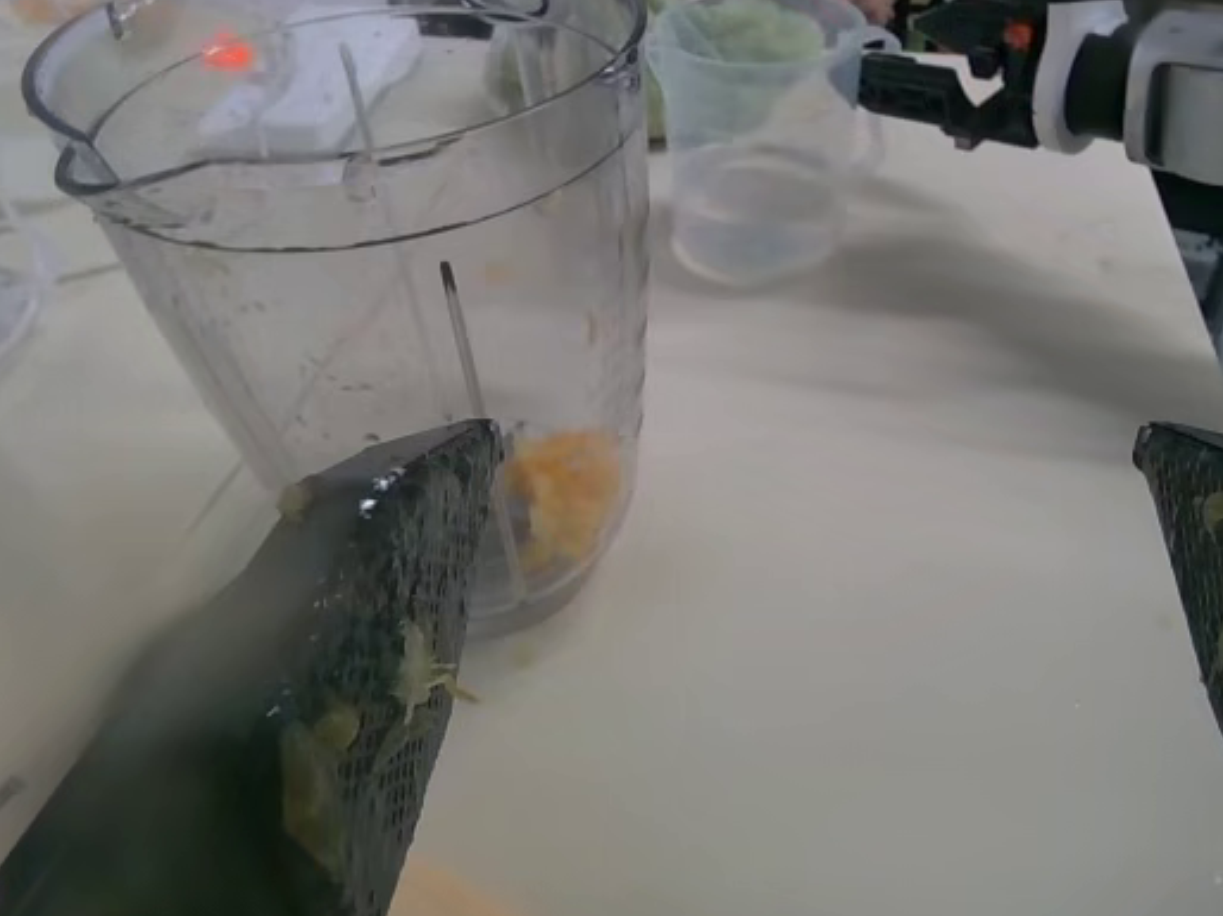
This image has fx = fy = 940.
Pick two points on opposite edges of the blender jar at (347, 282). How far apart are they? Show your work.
Real size ~ 11.6 cm
Edge pixels: (136, 287), (647, 277)
Size in the image = sqrt((647 - 136)**2 + (287 - 277)**2) = 511 px
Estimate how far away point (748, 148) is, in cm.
41.3
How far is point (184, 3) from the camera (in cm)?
22.6
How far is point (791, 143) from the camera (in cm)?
41.5
